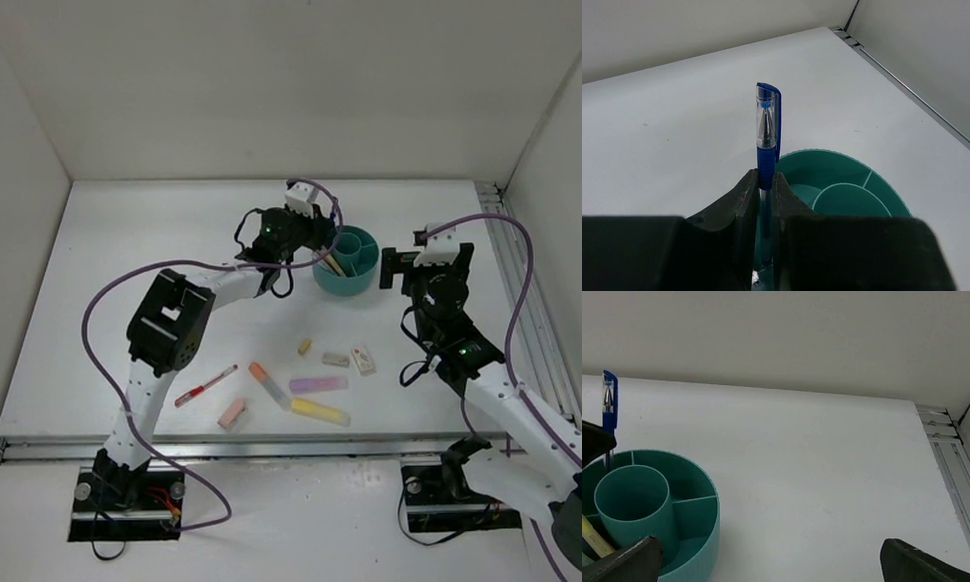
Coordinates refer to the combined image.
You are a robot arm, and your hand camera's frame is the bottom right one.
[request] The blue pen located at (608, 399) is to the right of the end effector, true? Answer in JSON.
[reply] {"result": false}
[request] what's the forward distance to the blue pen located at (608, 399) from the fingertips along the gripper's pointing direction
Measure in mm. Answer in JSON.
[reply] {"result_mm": 197}
